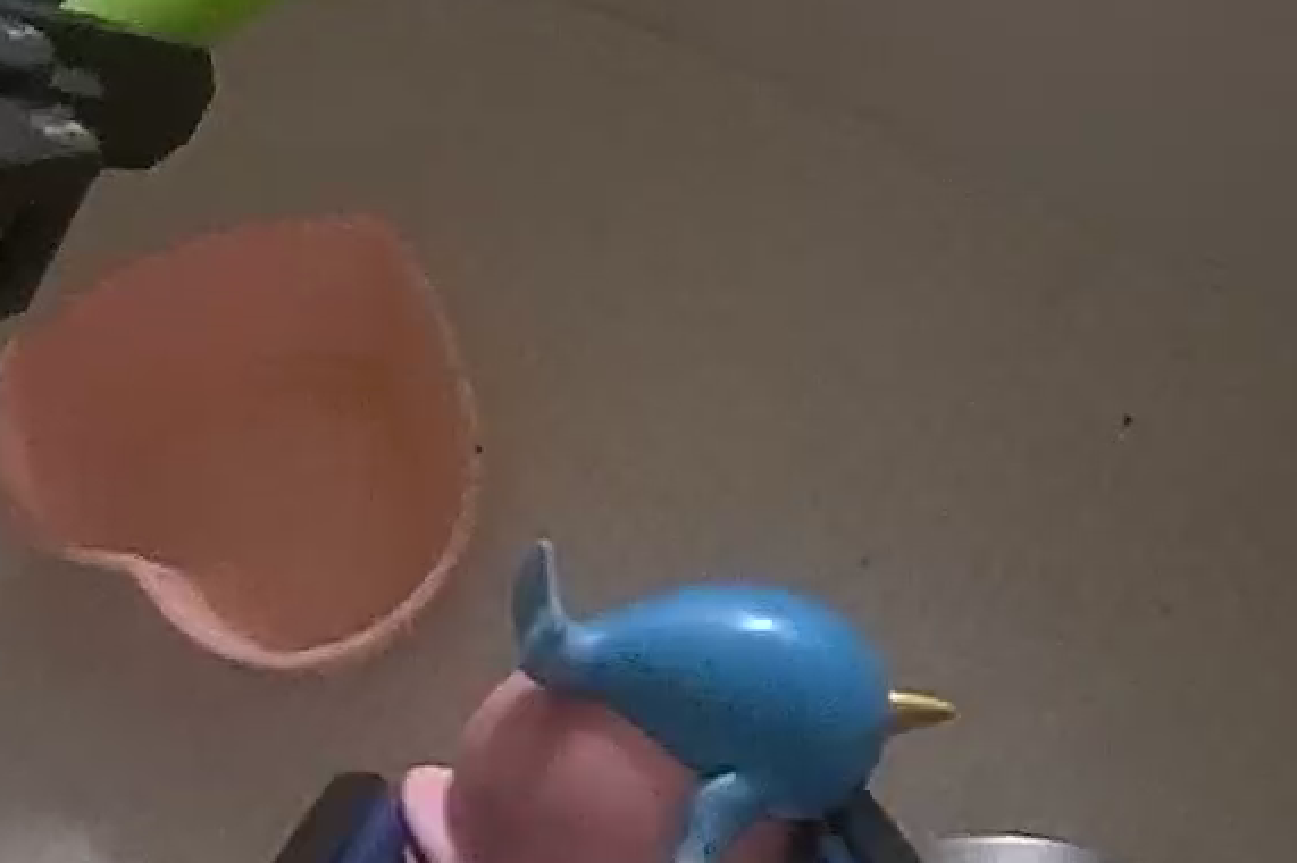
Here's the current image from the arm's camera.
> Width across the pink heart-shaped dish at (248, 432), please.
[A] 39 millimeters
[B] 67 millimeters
[B] 67 millimeters
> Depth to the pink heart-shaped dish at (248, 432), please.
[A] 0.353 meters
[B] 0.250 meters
[B] 0.250 meters
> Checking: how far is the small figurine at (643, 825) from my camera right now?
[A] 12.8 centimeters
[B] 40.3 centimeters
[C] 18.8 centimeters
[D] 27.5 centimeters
[A] 12.8 centimeters
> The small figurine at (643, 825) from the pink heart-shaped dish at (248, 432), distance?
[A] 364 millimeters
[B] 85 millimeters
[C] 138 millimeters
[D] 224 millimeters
[C] 138 millimeters
